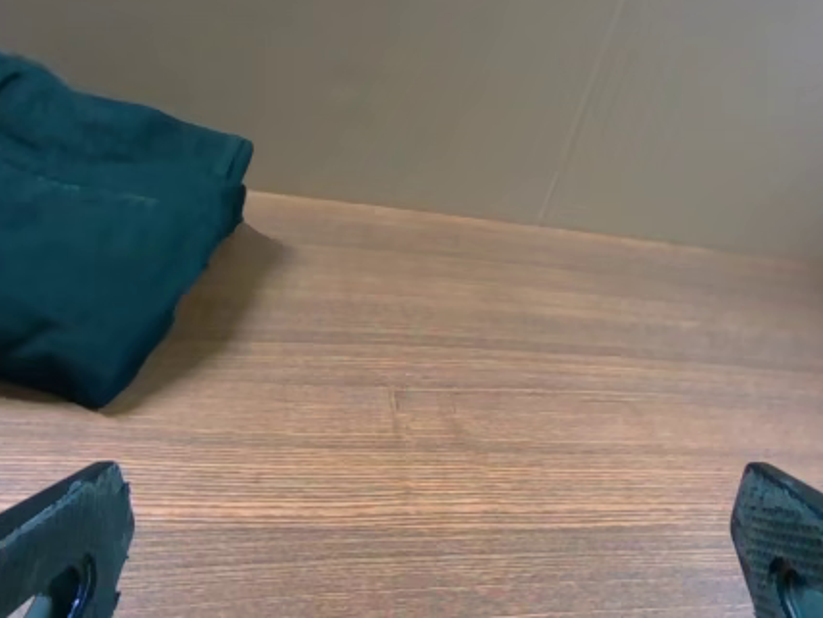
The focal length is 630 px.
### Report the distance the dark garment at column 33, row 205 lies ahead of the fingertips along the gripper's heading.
Around 0.260 metres forward.

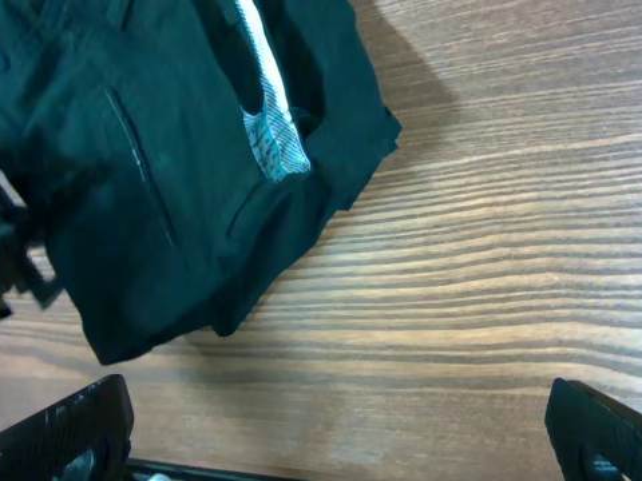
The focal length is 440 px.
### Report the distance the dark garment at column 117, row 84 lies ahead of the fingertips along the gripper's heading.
Around 0.223 metres forward.

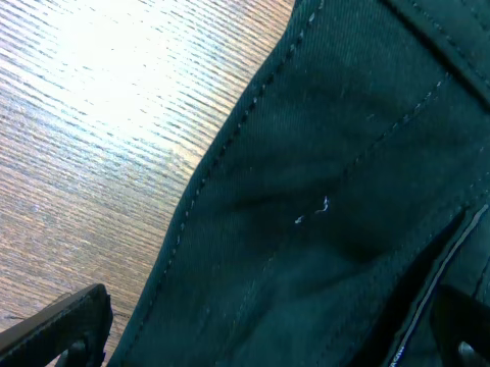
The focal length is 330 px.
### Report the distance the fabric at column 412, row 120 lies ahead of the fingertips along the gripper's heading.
Around 0.075 metres forward.

